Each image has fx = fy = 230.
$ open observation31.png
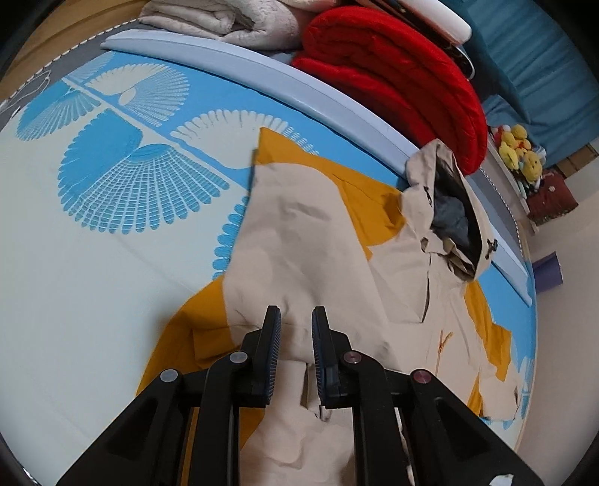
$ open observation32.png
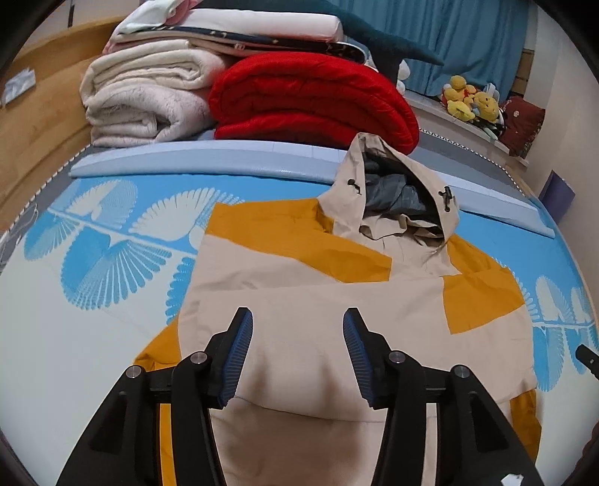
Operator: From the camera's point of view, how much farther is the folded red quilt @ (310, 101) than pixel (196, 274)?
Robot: 20.4 centimetres
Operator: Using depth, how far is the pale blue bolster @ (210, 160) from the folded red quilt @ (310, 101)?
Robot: 27.7 centimetres
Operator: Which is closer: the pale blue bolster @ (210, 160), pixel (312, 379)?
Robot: Pixel (312, 379)
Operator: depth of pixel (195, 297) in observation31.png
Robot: 18.9 centimetres
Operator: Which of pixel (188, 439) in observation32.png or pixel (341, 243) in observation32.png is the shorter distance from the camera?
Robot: Pixel (188, 439) in observation32.png
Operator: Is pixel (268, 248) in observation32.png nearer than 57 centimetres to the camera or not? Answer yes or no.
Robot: Yes
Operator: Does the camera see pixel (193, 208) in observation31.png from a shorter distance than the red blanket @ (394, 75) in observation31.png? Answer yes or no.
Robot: Yes
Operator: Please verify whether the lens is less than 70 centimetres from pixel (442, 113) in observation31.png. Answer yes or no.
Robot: Yes
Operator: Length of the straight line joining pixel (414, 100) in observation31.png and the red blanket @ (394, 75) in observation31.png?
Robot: 7.8 centimetres
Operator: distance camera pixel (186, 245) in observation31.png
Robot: 21.6 centimetres
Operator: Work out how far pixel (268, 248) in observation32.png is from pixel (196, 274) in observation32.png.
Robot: 9.6 centimetres
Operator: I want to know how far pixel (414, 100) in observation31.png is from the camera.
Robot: 39.4 centimetres
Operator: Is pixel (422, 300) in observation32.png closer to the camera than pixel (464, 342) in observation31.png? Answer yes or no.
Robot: Yes
